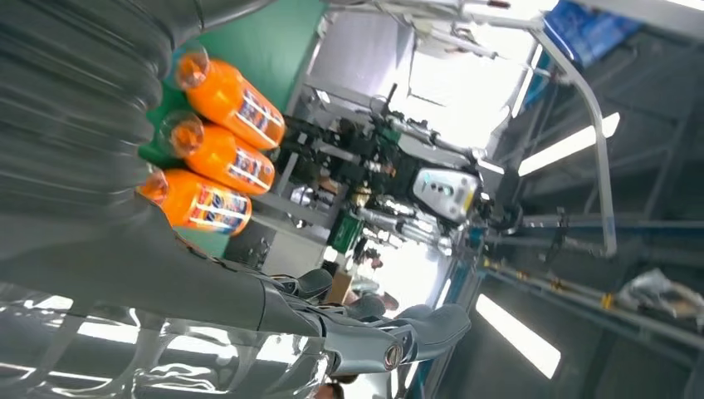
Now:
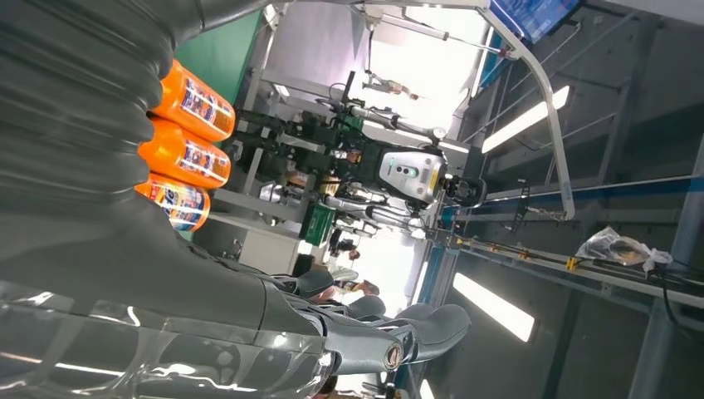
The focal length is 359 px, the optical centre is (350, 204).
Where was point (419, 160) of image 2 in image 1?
[455, 179]
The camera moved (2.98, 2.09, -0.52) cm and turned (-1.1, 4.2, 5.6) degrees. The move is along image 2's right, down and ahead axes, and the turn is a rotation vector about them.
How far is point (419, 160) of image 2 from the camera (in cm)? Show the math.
Same point in image 1: (455, 179)
Lens distortion: small
With the camera's turn undone = (455, 179) rotated by (1.1, -4.2, -5.6) degrees = (424, 164)
Parallax in x = 424 - 419 = 5 px, too small to triangulate
Depth by eye: about 210.8 cm
